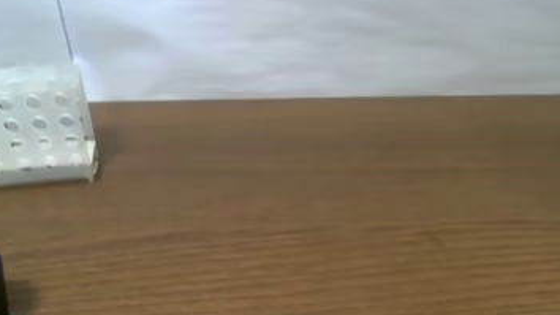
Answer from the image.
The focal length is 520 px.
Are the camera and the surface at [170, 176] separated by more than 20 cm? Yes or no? Yes
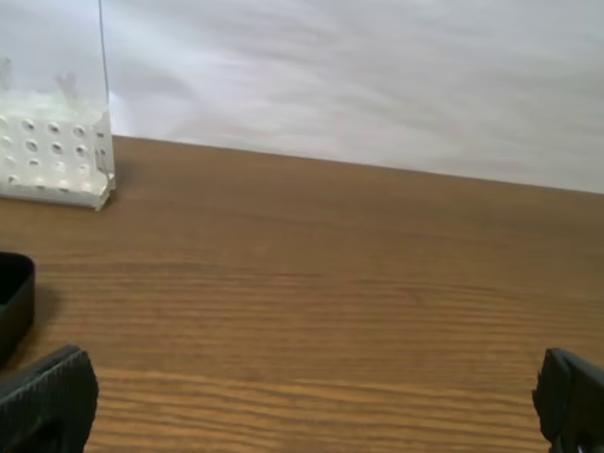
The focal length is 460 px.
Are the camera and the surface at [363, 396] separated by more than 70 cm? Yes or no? No
